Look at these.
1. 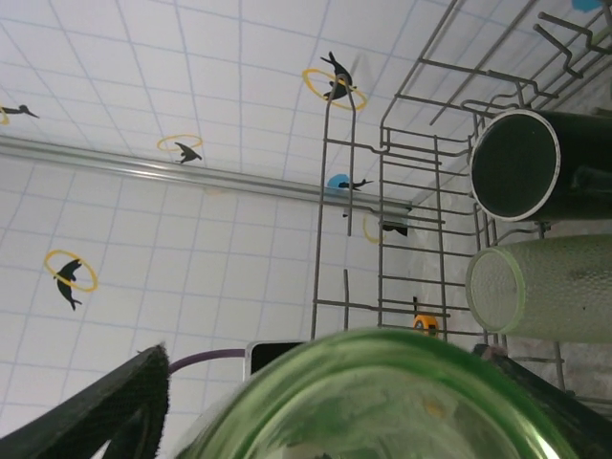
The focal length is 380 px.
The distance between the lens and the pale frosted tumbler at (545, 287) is 23 centimetres.
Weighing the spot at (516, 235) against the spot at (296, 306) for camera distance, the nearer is the spot at (516, 235).
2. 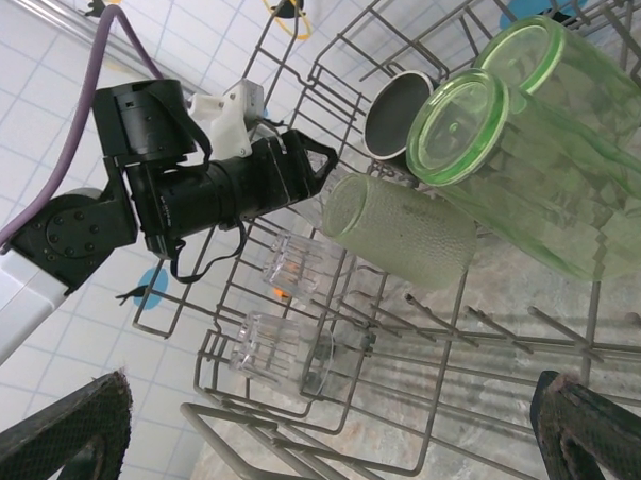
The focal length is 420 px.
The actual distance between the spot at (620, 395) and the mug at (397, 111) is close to 26 centimetres.
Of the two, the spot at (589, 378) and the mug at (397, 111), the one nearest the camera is the spot at (589, 378).
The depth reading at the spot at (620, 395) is 25 centimetres.
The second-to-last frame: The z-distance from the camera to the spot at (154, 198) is 79 centimetres.
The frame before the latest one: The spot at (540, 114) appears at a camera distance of 25 centimetres.
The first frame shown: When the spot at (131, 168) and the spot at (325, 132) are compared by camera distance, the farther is the spot at (131, 168).
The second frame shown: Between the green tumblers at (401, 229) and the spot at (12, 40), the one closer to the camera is the green tumblers at (401, 229).
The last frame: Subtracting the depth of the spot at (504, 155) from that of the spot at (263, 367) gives 23 centimetres.
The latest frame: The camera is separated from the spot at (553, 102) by 25 centimetres.
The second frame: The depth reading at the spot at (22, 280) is 30 centimetres.
